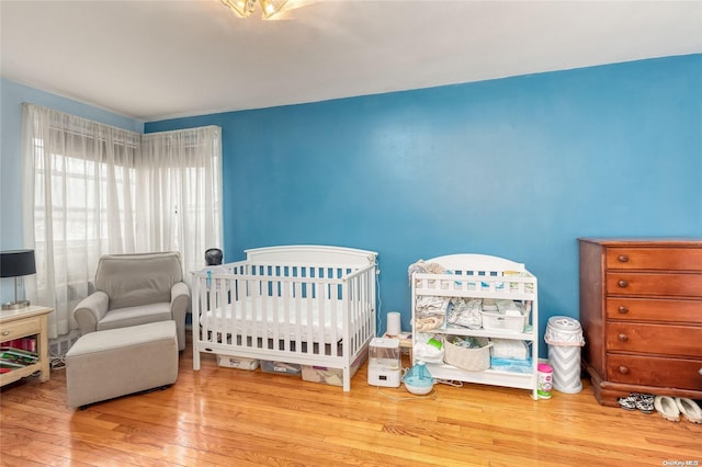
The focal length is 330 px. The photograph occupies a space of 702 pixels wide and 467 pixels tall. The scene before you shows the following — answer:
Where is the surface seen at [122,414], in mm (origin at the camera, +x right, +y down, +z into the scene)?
(-1446, 1148, 2115)

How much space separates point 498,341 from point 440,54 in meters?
2.13

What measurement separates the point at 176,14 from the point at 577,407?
3430mm

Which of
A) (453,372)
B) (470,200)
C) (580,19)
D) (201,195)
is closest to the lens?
(580,19)

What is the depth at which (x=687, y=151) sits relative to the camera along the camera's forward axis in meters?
2.44

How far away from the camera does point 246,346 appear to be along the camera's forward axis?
2.69 m

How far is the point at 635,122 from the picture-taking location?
2520 millimetres

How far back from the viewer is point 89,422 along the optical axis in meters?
2.04

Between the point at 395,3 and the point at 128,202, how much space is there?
3.31 meters

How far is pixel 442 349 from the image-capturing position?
8.02 feet

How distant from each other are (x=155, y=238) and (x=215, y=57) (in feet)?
7.41

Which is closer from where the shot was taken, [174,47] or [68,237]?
[174,47]

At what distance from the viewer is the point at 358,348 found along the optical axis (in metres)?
2.67

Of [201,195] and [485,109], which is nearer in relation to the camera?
[485,109]

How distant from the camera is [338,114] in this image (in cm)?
322

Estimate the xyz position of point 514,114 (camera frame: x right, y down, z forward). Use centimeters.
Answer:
(135, -98, 276)

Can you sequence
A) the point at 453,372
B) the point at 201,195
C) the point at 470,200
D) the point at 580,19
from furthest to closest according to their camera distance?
the point at 201,195 > the point at 470,200 > the point at 453,372 > the point at 580,19

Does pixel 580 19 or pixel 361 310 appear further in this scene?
pixel 361 310

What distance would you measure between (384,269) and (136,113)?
3.14 meters

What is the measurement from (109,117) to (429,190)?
3.41 meters

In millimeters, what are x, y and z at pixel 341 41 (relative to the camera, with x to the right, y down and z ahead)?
(-62, -1270, 2207)

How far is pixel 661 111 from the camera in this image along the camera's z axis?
2.47 metres

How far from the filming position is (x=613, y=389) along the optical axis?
2.14 meters
